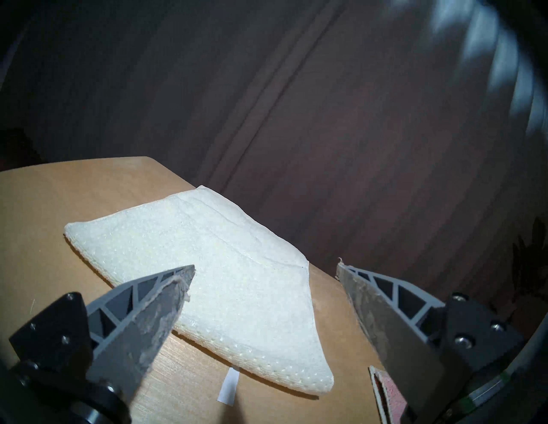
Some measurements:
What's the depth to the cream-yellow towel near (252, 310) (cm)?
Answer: ~24.8 cm
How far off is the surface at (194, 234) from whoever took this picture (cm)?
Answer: ~30.9 cm
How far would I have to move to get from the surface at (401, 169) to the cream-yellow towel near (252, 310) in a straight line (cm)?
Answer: ~98.1 cm
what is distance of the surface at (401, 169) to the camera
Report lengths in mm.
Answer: ~922 mm
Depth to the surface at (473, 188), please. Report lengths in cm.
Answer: ~89.5 cm
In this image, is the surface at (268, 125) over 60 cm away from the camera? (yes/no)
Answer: yes
